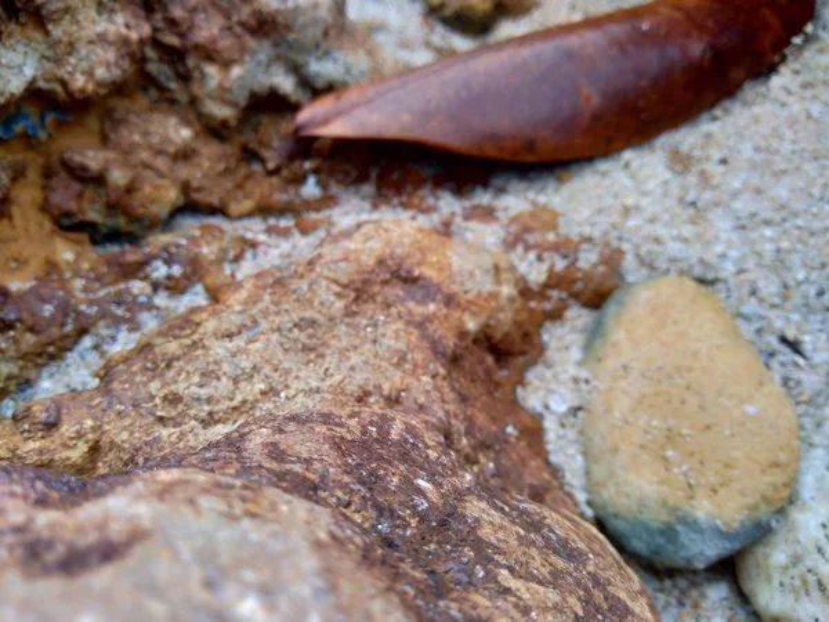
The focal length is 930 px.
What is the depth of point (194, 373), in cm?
10.9
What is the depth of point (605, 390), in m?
0.128
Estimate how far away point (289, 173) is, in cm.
14.4
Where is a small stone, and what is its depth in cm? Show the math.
Location: (684, 429)
Edges: (654, 279), (709, 564)
Apparent size = √((709 − 654)² + (564 − 279)²) = 290 px
True size ≈ 3.8 cm
Distance from the camera = focal length × true size ÷ apparent size = 930 × 3.8 ÷ 290 = 12.2 cm
